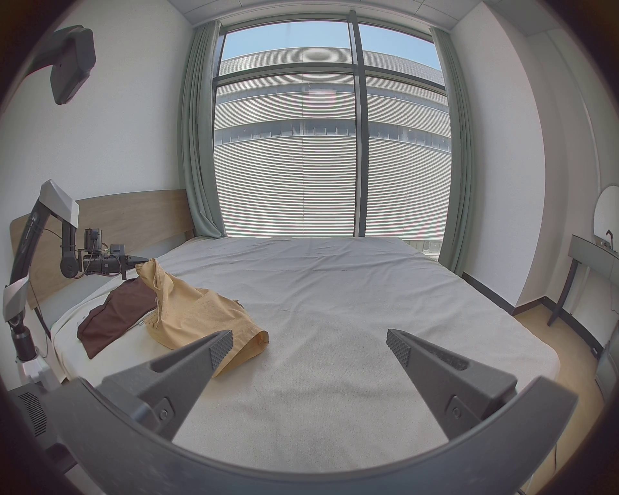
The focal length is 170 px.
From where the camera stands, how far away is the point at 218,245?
1245 mm

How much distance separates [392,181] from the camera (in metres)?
1.35

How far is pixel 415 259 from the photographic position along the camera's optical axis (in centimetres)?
94.5

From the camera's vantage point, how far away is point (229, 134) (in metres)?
1.29

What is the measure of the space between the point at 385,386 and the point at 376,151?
1.57 meters

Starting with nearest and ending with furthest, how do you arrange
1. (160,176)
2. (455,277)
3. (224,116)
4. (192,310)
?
(192,310)
(455,277)
(160,176)
(224,116)

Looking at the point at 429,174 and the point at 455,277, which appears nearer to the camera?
the point at 455,277

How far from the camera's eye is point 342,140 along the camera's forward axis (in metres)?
1.36

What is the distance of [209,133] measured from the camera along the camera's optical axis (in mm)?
1175

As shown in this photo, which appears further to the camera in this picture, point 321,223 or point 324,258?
point 321,223

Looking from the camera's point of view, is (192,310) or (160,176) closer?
(192,310)

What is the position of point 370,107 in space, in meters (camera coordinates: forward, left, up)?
(1.168, -0.550, 1.256)

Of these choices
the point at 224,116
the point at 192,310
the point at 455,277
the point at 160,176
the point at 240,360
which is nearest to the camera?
the point at 240,360

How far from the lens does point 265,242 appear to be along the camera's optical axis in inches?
52.43

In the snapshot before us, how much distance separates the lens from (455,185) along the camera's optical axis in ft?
3.90

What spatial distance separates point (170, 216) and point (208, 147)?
682mm

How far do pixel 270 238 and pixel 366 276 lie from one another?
3.095 feet

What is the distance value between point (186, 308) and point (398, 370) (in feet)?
1.86

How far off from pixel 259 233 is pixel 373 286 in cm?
121.5

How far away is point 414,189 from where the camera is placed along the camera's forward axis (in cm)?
135.8

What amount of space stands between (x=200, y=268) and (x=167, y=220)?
0.74 m

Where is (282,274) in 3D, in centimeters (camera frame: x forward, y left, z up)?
(78.4, 12.4, -12.5)

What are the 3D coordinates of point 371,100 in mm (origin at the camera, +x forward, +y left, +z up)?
(1147, -564, 1333)
